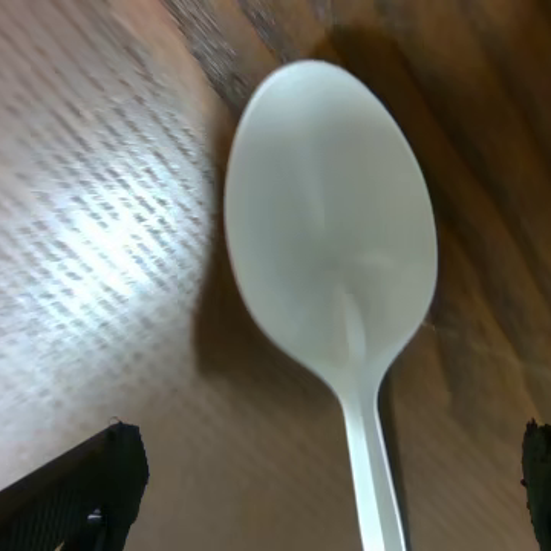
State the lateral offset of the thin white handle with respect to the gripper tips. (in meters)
Right by 0.015 m.

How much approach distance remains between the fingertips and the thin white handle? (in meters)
0.018 m.

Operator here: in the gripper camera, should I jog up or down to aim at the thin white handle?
Down.

